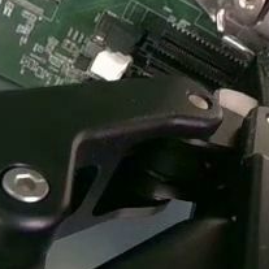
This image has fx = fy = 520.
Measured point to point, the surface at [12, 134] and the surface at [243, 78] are three inches apart.
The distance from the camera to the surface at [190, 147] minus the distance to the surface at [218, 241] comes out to one inch.
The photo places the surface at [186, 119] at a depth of four inches.
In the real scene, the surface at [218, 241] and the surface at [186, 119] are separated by one inch, point to point.
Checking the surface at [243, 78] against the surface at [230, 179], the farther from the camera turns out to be the surface at [243, 78].
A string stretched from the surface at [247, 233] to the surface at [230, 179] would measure one inch.
